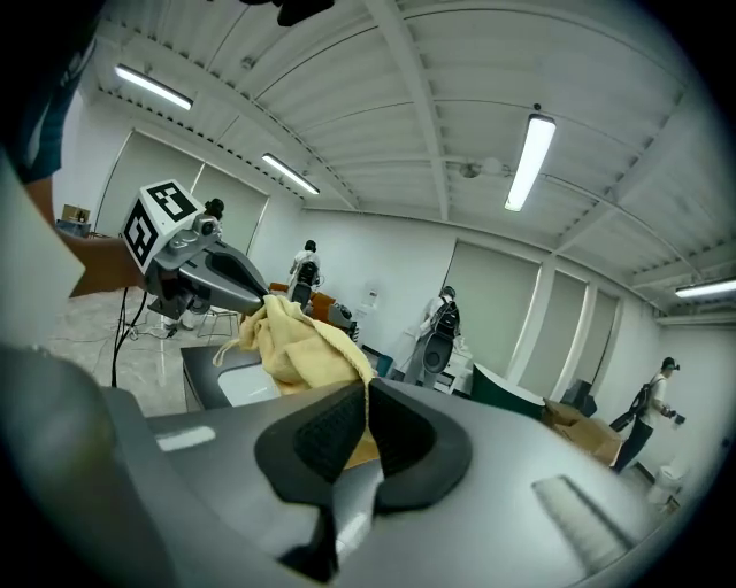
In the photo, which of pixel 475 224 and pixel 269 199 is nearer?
pixel 475 224

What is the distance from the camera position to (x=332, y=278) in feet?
13.15

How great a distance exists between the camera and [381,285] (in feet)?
11.34

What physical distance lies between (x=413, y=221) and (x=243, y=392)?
3.62 meters

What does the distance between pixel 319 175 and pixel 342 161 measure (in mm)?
501

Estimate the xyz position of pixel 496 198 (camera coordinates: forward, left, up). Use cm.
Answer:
(190.4, -181.6, 134.1)

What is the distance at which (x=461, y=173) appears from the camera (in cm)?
135.9

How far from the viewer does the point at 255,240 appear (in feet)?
13.15

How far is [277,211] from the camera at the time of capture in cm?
419.4

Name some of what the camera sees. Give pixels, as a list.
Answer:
- yellow towel (301, 341)

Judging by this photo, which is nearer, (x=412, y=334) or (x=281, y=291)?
(x=412, y=334)

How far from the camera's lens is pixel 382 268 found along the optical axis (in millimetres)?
3487

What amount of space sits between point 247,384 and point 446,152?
2601mm

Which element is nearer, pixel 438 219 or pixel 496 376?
pixel 496 376

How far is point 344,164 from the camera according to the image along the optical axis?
2408 millimetres

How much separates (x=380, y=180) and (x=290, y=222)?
311.6cm

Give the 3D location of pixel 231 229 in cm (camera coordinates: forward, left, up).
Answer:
(344.3, 321.2, 157.2)

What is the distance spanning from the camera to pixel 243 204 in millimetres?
3452
